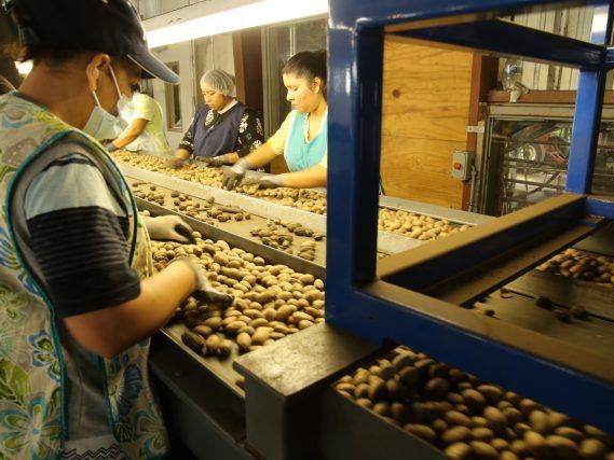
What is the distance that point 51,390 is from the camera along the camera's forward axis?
110 cm

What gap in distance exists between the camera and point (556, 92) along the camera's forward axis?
3723mm

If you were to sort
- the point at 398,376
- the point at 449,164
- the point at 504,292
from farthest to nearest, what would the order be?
the point at 449,164
the point at 504,292
the point at 398,376

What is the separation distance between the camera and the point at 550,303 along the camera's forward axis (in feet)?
4.63

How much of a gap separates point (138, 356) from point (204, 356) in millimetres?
174

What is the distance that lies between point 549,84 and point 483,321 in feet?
13.0

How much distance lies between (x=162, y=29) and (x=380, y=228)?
2029mm

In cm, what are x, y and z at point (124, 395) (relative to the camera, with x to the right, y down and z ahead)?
(-48, 43, 123)

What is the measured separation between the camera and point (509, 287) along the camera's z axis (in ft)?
5.07

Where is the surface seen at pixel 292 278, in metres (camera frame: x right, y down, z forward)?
(-0.05, 0.18, 1.79)

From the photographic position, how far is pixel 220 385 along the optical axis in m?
1.20

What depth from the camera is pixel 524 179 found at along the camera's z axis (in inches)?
166

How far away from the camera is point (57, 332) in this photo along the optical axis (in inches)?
42.3

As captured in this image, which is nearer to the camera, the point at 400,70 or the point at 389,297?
the point at 389,297

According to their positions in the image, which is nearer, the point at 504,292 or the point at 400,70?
the point at 504,292

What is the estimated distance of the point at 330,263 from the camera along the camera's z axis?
39.6 inches

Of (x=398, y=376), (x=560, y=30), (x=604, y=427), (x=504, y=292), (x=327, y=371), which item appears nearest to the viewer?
(x=604, y=427)

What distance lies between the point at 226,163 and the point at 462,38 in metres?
3.60

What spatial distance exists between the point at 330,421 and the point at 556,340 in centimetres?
40

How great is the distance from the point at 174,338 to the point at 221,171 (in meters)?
2.92

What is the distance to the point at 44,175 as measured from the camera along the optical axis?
2.96 feet

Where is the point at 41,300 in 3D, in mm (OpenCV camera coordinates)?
(-593, 157, 1048)
